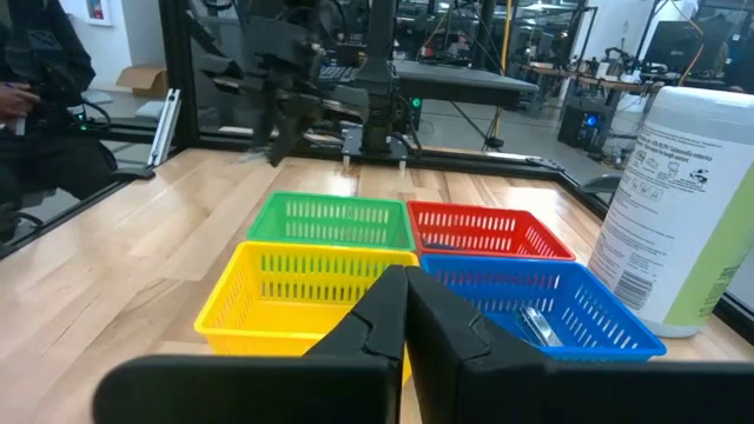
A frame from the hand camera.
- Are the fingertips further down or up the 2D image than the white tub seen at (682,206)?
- down
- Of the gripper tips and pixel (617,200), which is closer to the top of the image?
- pixel (617,200)
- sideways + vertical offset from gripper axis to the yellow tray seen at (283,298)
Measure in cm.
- left: 9.3 cm / down: 13.6 cm
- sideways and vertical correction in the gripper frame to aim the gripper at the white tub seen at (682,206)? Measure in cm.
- right: 24.1 cm / down: 4.6 cm
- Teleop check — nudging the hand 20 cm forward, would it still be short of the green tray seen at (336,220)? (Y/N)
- Y
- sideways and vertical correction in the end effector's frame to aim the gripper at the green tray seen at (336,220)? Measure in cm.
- left: 5.5 cm / down: 10.6 cm
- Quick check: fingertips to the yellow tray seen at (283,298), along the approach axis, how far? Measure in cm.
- roughly 19.9 cm
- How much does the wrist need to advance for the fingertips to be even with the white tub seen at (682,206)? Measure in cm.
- roughly 19.5 cm
